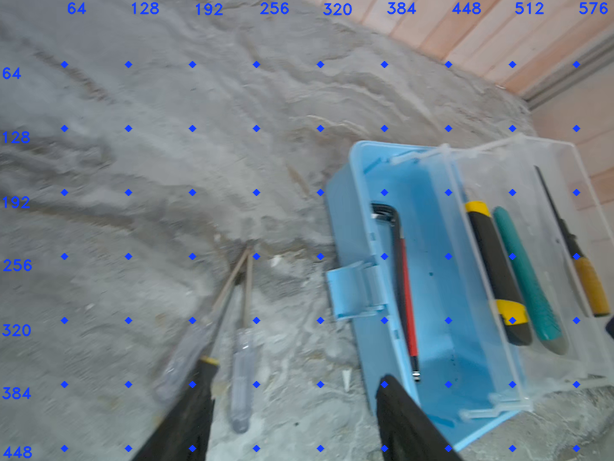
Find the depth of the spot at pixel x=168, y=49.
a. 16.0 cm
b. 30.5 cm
b.
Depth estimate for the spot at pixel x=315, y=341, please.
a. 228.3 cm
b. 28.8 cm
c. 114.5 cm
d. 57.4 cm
b.
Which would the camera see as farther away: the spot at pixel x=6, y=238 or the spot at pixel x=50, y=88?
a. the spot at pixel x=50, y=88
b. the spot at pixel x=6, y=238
a.
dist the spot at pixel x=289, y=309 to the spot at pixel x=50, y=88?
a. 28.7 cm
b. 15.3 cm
a.
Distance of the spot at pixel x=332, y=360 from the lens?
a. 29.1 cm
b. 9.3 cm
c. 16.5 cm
a.
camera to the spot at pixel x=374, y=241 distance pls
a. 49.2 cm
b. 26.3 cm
b.
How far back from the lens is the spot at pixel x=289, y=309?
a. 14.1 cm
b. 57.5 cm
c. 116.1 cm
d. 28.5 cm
d.
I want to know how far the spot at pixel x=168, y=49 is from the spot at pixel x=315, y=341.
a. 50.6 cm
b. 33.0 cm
b.
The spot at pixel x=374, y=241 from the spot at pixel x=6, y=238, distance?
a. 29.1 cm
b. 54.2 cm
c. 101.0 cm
a.
